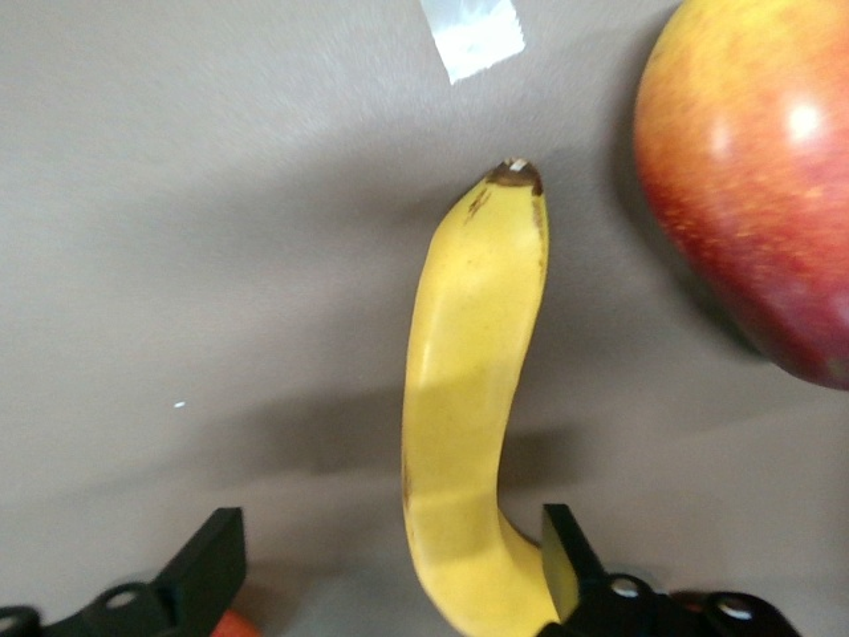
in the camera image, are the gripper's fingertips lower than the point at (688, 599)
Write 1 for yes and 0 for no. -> 0.
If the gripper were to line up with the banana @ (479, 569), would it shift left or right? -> Right.
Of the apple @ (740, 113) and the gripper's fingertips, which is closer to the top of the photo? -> The apple @ (740, 113).
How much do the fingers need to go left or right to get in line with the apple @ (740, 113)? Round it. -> 8 centimeters right.
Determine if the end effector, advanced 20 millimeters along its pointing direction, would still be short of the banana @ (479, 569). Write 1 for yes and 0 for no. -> 0
